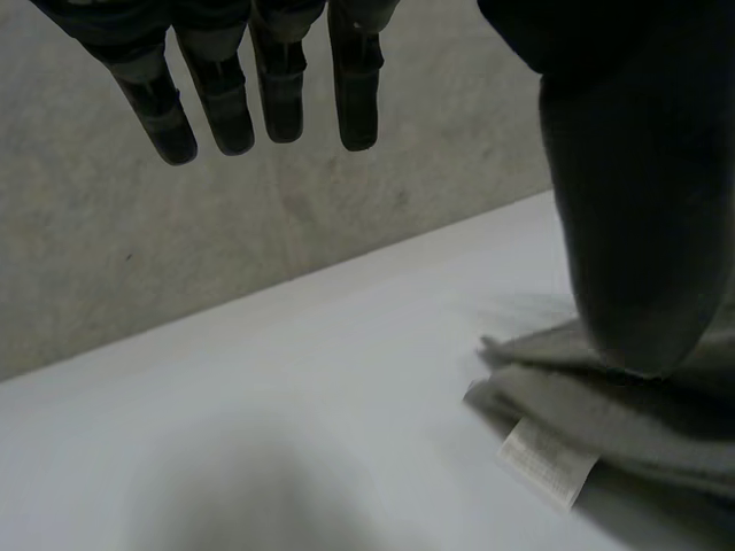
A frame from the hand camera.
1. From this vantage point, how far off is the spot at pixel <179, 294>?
0.613 m
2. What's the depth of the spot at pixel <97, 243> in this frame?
0.556 m
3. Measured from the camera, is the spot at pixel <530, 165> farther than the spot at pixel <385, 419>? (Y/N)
Y
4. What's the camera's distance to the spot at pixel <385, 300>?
0.506 m
